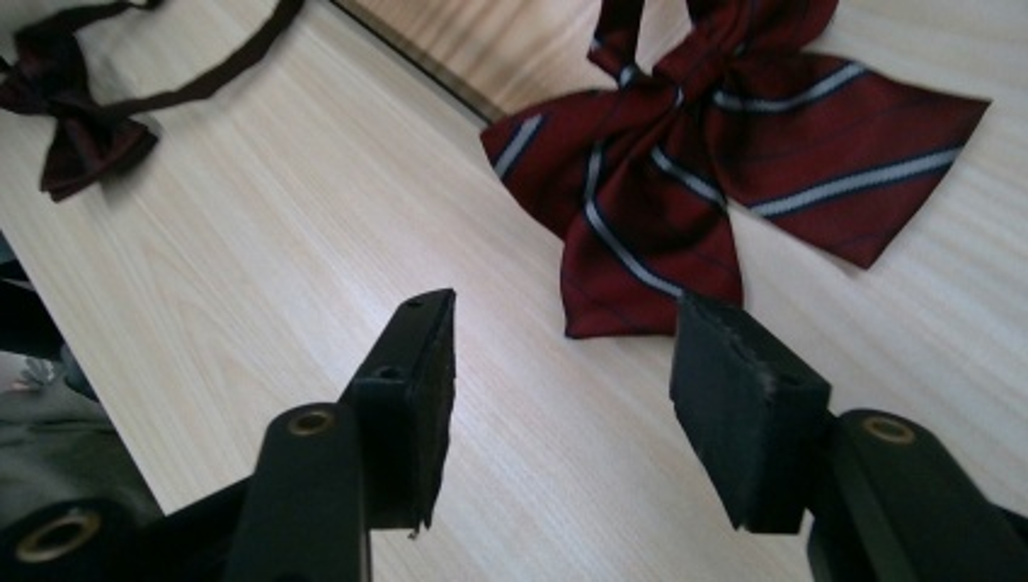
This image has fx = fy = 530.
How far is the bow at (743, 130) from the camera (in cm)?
17.3
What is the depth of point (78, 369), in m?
0.348
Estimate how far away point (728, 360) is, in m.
0.081
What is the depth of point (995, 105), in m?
0.166
